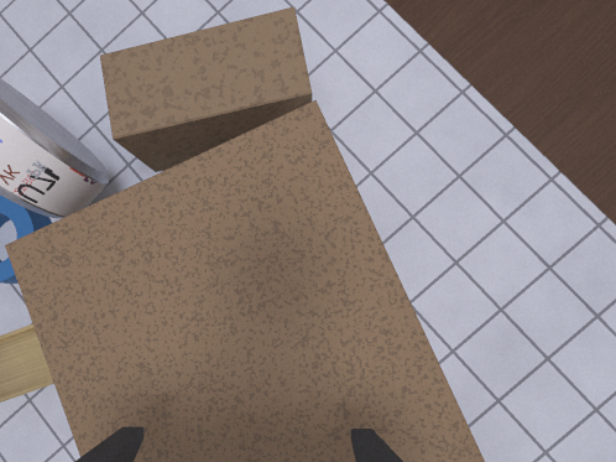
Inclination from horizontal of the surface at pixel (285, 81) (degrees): 0
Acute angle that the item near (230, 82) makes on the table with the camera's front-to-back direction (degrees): 81
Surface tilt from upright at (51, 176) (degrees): 25
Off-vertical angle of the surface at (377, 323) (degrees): 90
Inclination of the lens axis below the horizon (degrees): 81
